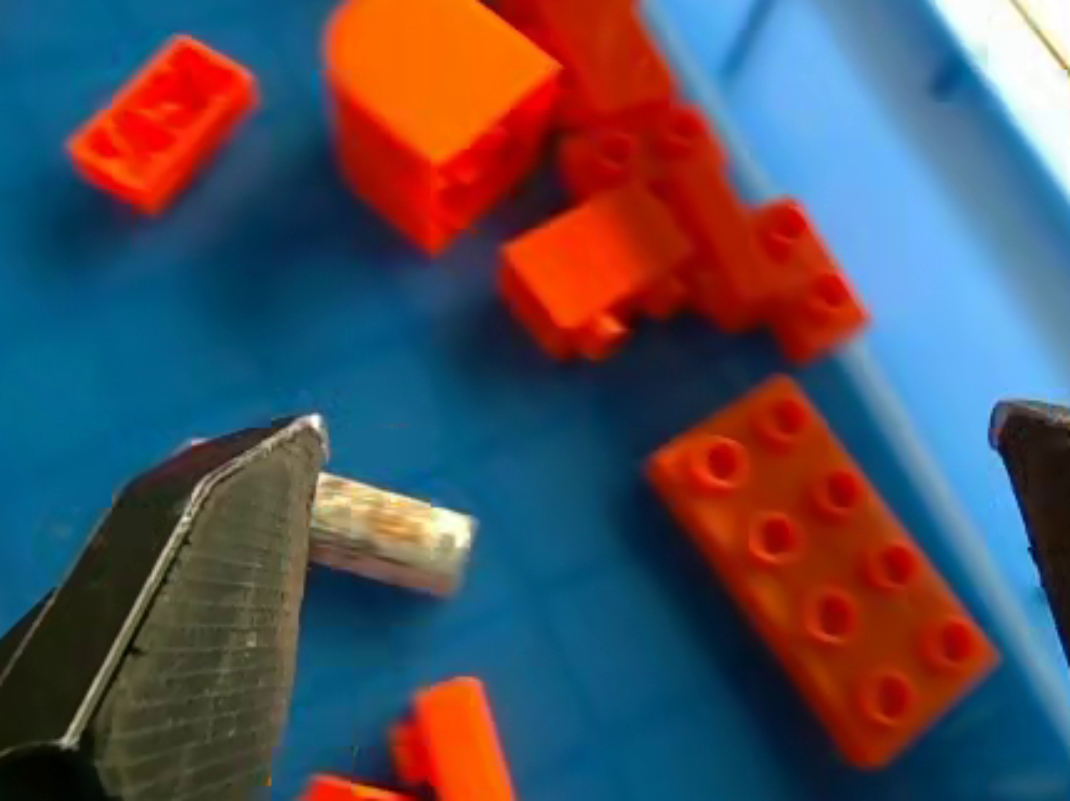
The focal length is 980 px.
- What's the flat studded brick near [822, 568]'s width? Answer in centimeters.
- ~3.0 cm
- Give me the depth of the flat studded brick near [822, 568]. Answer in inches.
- ~6.2 in
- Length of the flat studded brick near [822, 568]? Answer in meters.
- ~0.058 m
